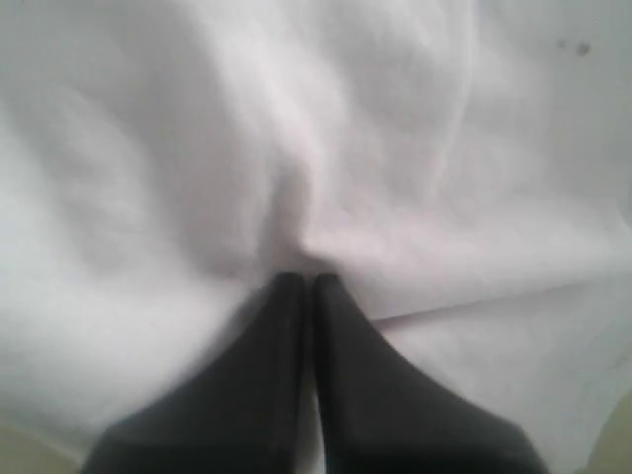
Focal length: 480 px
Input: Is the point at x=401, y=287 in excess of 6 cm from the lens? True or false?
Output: true
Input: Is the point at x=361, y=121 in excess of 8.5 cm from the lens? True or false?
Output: true
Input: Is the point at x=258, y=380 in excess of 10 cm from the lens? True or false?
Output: false
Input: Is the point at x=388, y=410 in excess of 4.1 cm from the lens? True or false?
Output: true
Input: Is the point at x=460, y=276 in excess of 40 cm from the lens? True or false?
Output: false
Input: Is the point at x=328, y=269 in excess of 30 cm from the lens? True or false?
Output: false
